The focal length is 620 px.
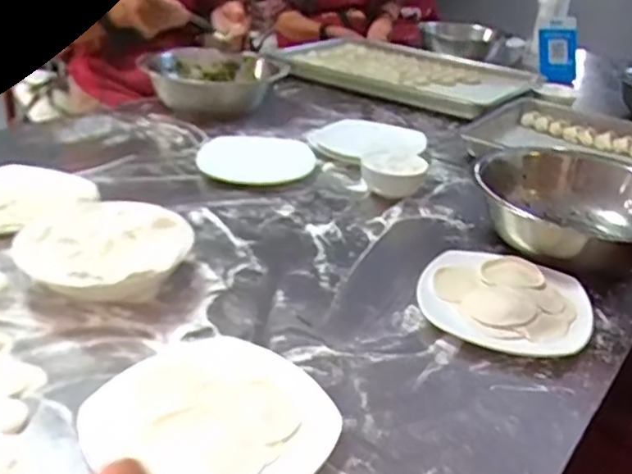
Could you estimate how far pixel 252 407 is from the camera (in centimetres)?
51.8

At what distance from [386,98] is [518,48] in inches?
39.60

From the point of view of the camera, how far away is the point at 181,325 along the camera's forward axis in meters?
0.62

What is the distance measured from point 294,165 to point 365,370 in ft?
1.59

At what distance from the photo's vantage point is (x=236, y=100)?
1146 mm

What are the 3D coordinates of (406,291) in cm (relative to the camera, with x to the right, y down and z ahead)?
(10.5, 6.3, 71.9)

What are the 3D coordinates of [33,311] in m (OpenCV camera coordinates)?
(-0.278, 0.073, 0.623)

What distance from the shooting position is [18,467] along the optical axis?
1.498 feet

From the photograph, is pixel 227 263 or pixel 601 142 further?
pixel 601 142

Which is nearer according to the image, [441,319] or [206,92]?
[441,319]

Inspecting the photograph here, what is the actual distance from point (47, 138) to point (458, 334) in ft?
2.37

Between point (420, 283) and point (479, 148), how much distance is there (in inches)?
17.58

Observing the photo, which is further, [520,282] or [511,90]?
[511,90]

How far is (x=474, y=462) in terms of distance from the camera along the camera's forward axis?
0.50 m

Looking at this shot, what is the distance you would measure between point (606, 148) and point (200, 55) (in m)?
0.82

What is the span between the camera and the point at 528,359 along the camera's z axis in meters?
0.61

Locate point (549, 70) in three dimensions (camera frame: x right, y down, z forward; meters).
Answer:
(0.637, -0.453, 1.686)

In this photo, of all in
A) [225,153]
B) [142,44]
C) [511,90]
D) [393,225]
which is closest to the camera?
[393,225]

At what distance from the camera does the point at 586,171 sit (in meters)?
0.90

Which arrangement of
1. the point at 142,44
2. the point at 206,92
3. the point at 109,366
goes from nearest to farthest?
the point at 109,366, the point at 206,92, the point at 142,44

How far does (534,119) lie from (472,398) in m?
0.86

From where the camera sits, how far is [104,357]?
57.0 cm

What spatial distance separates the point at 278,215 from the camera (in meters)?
0.85
